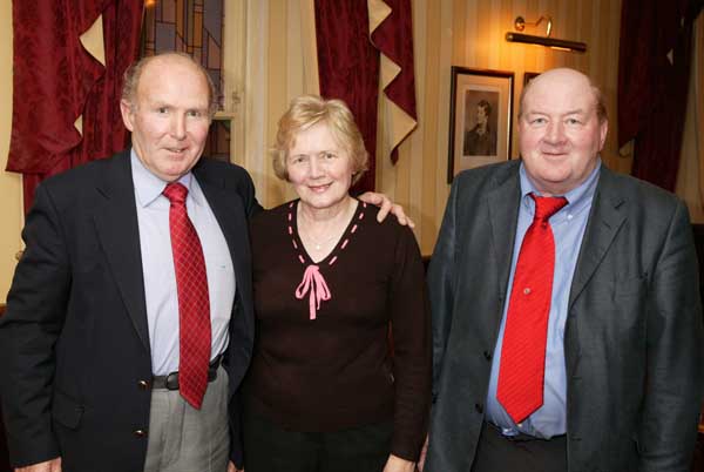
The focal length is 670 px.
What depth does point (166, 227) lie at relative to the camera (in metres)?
1.88

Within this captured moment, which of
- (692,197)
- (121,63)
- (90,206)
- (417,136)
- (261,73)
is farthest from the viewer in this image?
(692,197)

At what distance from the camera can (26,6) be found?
2820 mm

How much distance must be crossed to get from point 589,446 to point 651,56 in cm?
441

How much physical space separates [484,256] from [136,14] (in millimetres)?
2029

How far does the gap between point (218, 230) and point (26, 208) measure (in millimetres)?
1409

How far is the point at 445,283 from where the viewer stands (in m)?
2.05

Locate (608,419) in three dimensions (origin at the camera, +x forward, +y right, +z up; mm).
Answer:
(1782, 681, -488)

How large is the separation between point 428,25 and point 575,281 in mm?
2922

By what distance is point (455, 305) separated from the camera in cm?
198

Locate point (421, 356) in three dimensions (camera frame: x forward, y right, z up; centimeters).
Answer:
(199, 21, -36)

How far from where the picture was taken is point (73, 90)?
2.92 m

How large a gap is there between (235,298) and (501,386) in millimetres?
821

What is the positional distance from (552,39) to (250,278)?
3.54 meters

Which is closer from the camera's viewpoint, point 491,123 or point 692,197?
point 491,123

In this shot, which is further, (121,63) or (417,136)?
(417,136)

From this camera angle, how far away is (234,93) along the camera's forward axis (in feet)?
11.8

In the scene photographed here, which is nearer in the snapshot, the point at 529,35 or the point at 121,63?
the point at 121,63

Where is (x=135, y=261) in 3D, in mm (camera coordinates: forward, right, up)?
(1781, -575, -67)

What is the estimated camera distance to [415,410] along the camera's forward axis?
77.5 inches

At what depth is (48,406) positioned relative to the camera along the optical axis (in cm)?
179

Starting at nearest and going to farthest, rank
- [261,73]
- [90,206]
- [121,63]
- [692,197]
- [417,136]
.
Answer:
[90,206], [121,63], [261,73], [417,136], [692,197]

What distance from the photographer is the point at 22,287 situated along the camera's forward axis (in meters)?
1.74
